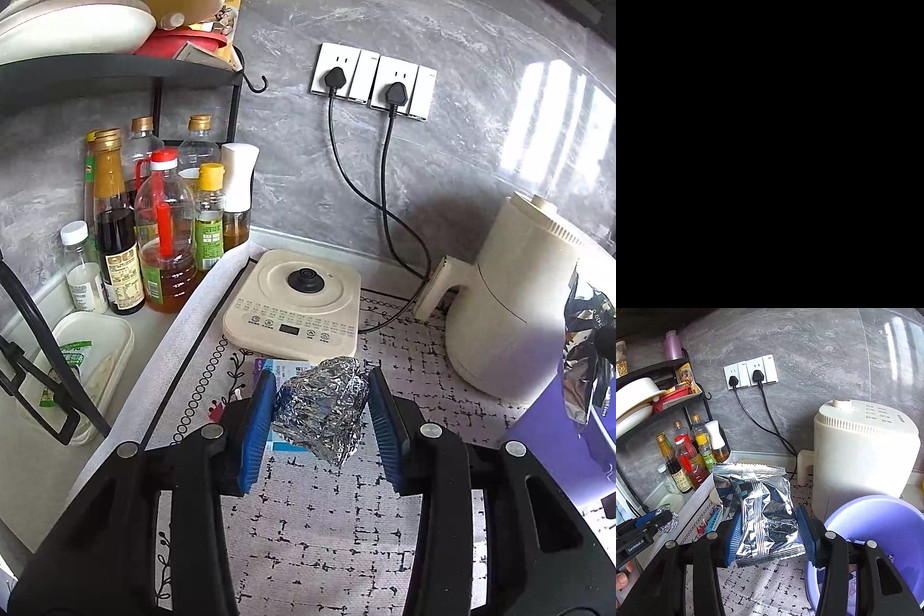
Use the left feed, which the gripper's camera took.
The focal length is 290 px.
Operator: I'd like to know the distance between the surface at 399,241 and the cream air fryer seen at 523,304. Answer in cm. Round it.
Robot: 25 cm
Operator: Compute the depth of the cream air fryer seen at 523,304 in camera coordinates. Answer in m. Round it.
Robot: 0.27 m
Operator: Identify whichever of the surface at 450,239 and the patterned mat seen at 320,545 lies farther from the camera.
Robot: The surface at 450,239
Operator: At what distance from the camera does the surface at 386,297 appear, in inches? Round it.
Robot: 20 in
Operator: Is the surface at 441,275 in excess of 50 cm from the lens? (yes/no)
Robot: No
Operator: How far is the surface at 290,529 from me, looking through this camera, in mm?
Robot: 202 mm
